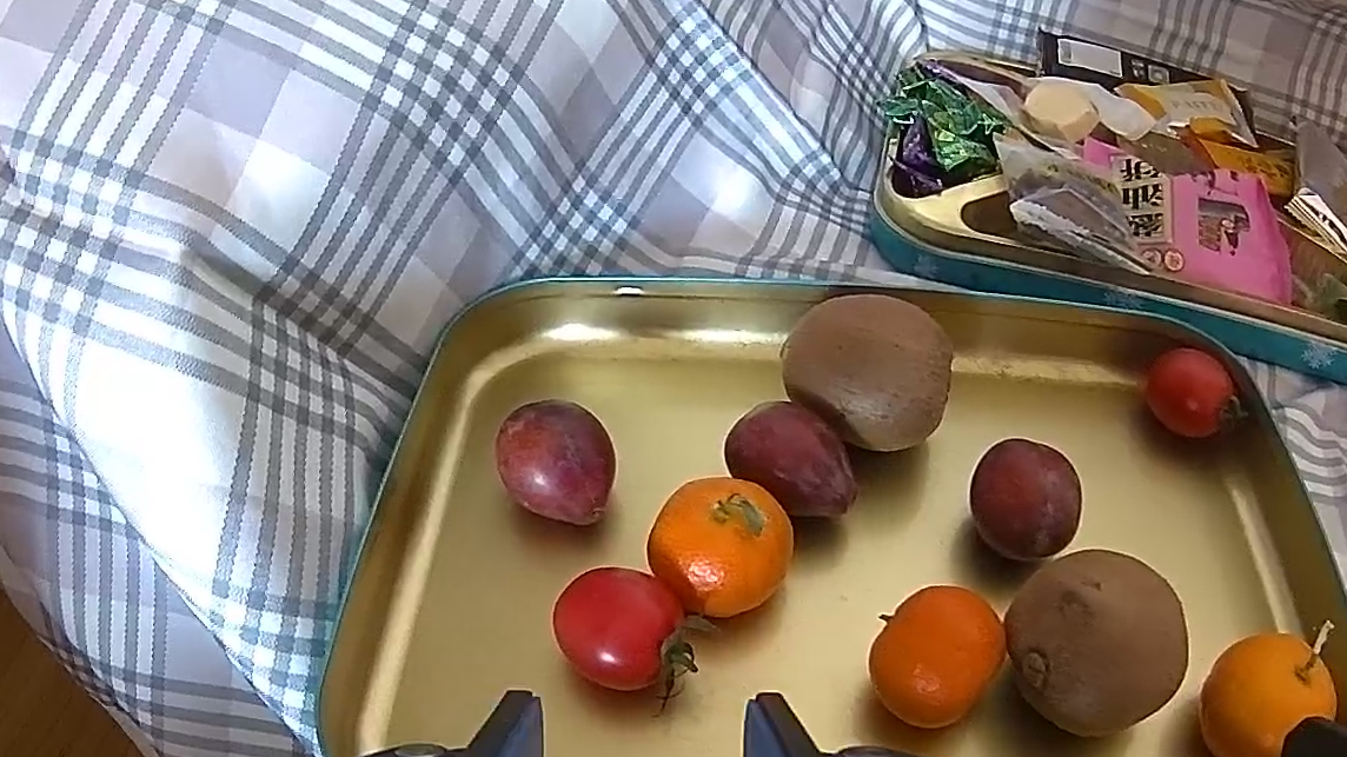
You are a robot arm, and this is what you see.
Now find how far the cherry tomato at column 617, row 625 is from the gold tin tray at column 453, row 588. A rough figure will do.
roughly 0.07 m
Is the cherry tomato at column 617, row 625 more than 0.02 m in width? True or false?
true
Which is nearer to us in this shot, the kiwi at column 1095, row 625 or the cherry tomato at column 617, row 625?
the kiwi
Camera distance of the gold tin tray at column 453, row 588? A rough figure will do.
roughly 0.27 m
